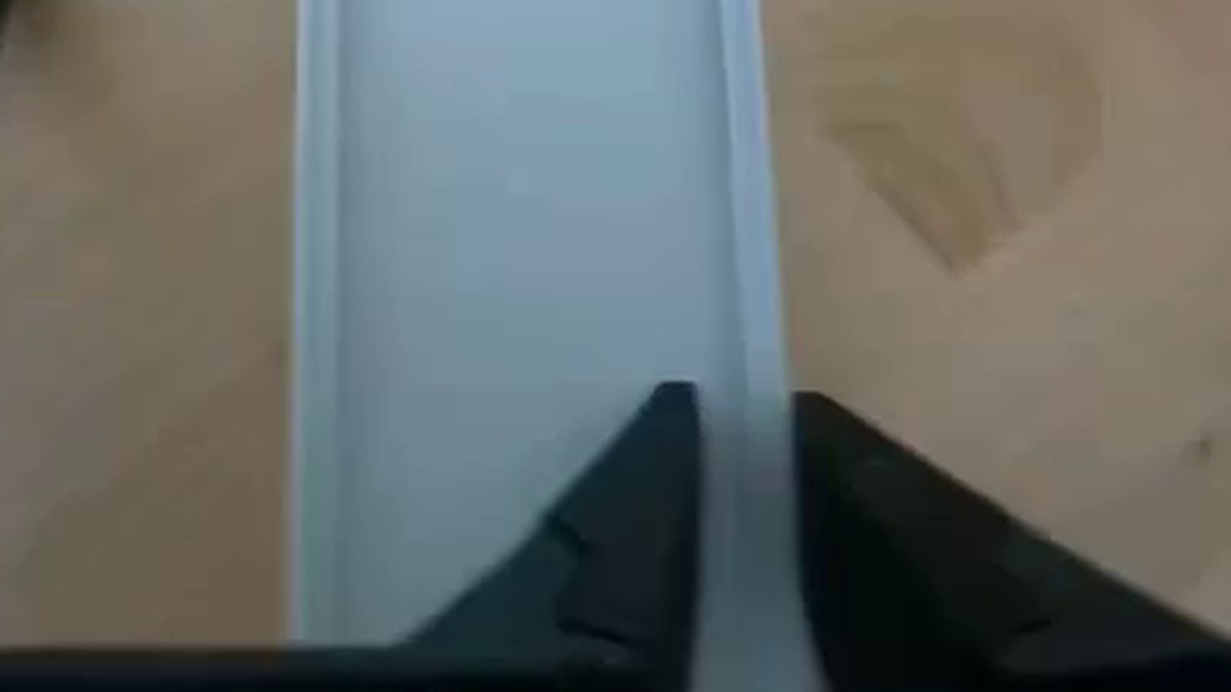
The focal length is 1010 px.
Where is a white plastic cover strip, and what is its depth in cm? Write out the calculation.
Location: (541, 237)
Edge pixels: (299, 252), (773, 252)
Span in the image = 773 - 299 = 474 px
Real span ~ 4.7 cm
Depth = focal length * real span / span in the image = 1010 * 4.7 / 474 = 10.0 cm
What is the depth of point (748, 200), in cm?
10.0
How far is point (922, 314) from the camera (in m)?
0.10
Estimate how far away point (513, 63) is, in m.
0.10
